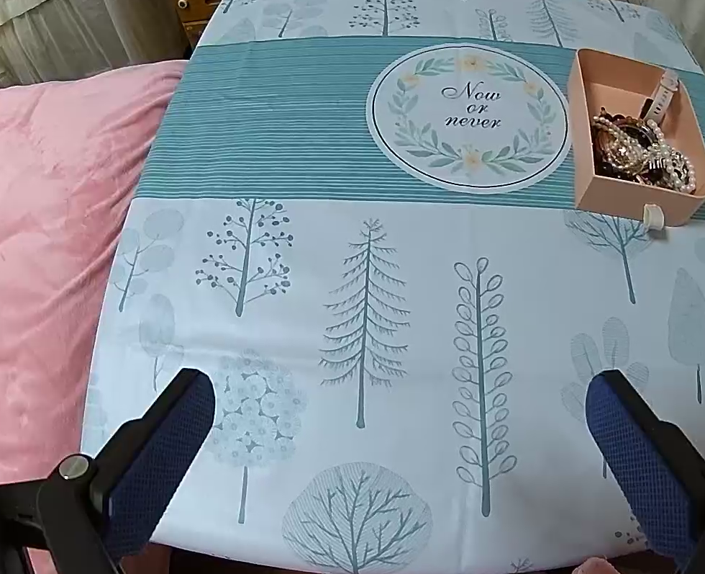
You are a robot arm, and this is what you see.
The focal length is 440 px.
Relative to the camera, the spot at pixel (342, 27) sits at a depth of 46.2 centimetres.
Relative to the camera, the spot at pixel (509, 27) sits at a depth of 43.8 centimetres.
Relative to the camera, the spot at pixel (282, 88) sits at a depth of 43.1 centimetres.
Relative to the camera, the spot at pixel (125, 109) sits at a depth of 63.1 centimetres.
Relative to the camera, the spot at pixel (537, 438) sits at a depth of 28.0 centimetres.
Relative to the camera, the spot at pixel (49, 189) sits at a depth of 59.2 centimetres.
